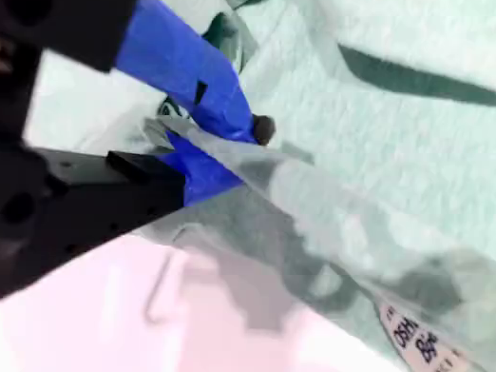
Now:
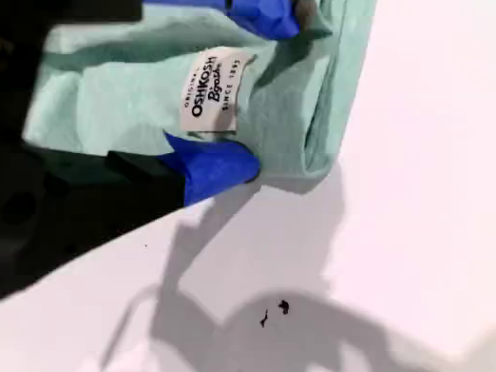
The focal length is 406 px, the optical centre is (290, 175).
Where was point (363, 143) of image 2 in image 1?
out of view
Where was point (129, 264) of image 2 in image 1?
out of view
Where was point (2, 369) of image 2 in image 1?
out of view
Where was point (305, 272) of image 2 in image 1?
out of view
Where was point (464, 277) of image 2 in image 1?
out of view
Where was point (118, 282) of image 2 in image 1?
out of view
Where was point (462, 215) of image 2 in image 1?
out of view
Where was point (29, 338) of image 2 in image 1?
out of view
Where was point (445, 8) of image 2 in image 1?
out of view
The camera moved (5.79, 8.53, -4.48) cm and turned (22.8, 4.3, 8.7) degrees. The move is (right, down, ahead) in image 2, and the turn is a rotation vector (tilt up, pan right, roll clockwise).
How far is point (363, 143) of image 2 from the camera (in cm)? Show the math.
In image 1: out of view, so can't triangulate
Depth by eye ≈ 10.2 cm
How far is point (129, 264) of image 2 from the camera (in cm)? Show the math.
In image 1: out of view, so can't triangulate
Depth by eye ≈ 13.6 cm
